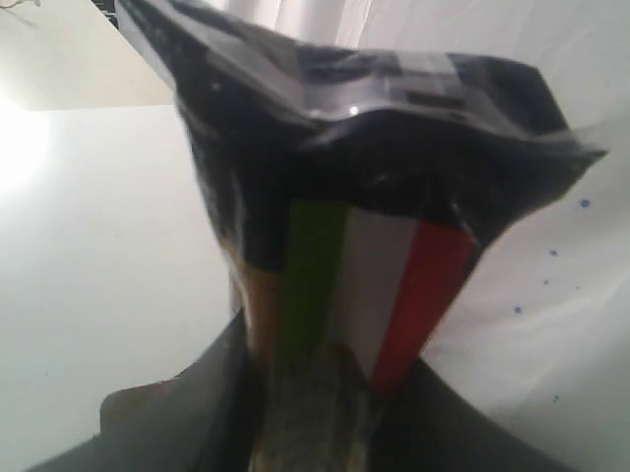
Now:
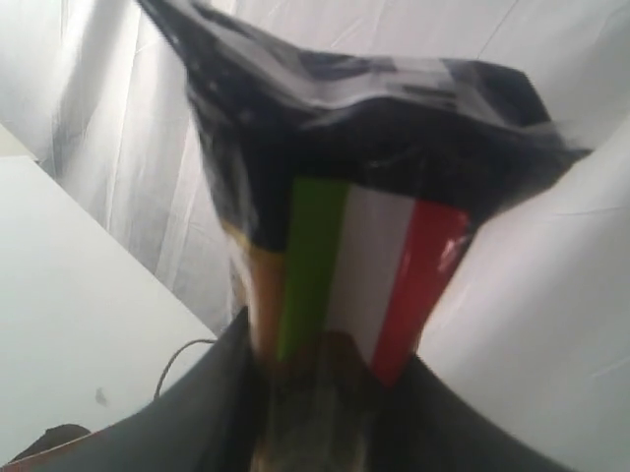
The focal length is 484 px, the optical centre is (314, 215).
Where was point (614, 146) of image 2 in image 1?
out of view
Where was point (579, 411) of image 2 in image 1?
out of view
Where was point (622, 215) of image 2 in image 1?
out of view
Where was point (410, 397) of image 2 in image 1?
on the gripper
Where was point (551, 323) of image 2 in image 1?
out of view
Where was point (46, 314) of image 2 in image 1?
[197, 244]
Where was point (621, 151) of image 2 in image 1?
out of view
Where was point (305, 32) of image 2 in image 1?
out of view
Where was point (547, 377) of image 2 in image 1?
out of view
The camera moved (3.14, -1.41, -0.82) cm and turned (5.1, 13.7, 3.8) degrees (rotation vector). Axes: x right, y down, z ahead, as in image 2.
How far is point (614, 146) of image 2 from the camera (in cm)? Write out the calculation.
Match in image 1: out of view, so can't triangulate
Depth by eye ≈ 47.4 cm
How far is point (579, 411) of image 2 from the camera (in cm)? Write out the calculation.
Match in image 1: out of view, so can't triangulate
Depth by eye ≈ 56.4 cm
